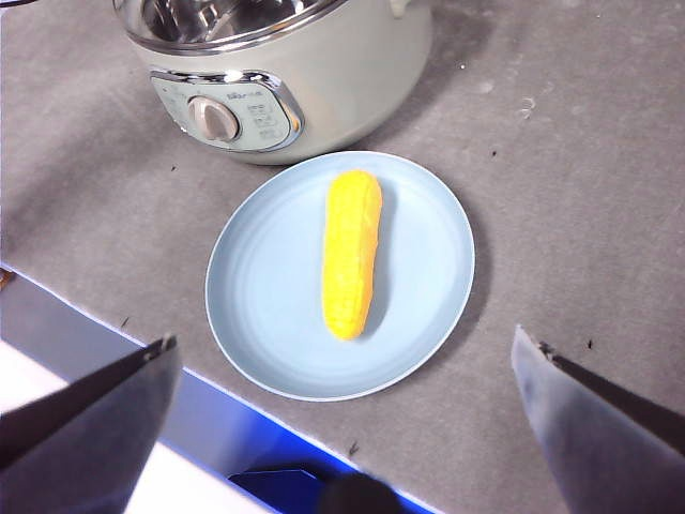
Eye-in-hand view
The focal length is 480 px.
(1) Work out the camera-relative left/right, up/down and forward/back move that takes the light-blue plate located at x=258, y=278 to the spot where the corn located at x=353, y=252 is.
Solution: 7.6 cm to the right, then 2.1 cm up, then 4.7 cm back.
(2) What should the robot do to move the light-blue plate located at x=258, y=278 to where the sage-green steamer located at x=353, y=75 is? Give the distances along the camera's left/right, up/down and forward/back.
Solution: 7.6 cm to the right, then 15.1 cm up, then 3.1 cm back.
